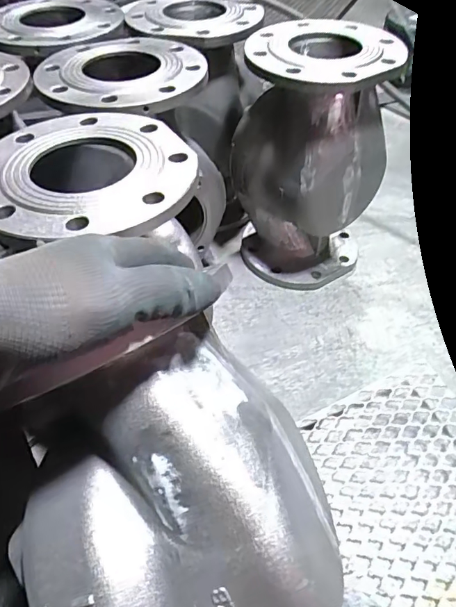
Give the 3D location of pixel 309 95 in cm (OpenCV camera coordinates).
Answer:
(10.3, -26.2, 61.0)

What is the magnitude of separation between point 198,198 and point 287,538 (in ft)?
1.543

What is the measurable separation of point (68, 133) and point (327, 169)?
1.145 feet

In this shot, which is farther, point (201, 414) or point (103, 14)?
point (103, 14)

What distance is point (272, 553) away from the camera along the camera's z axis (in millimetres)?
287

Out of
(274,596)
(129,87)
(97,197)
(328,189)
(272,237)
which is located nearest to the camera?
(274,596)

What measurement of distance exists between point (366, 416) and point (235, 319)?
10.35 inches

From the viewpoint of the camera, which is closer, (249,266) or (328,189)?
(328,189)

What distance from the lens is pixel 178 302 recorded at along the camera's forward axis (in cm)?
26.0

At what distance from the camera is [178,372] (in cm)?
31.1

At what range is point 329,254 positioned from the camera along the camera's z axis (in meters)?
0.868

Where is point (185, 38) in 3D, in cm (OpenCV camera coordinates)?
(-5.8, -36.1, 66.1)

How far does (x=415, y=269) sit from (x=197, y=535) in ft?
2.286

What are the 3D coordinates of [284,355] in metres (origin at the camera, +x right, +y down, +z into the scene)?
(0.087, 0.081, 0.747)

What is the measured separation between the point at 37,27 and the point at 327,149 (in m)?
0.438

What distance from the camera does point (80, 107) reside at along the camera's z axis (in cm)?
53.2

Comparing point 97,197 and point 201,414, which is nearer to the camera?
point 201,414

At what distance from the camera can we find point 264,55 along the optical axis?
63.0 cm

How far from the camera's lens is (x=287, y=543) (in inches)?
11.42

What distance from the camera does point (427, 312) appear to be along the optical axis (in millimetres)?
789

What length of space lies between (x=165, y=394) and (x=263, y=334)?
18.96 inches

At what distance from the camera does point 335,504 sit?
0.598 metres

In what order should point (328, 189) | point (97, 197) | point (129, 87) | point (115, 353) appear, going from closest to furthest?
point (115, 353) → point (97, 197) → point (129, 87) → point (328, 189)
